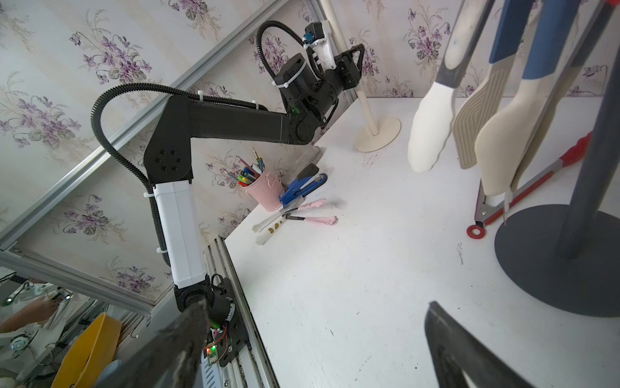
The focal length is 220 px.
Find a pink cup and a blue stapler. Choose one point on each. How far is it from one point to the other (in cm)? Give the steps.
Pink cup: at (265, 190), depth ≈ 63.8 cm
Blue stapler: at (304, 185), depth ≈ 64.4 cm
Gap across the image ≈ 11.4 cm
Depth gap = 64.4 − 63.8 = 0.6 cm
Distance = √(gap across the image² + depth gap²) = √(11.4² + 0.6²) = 11.4 cm
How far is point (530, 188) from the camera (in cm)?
33.6
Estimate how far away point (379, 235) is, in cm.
43.5
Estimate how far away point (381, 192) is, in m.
0.500
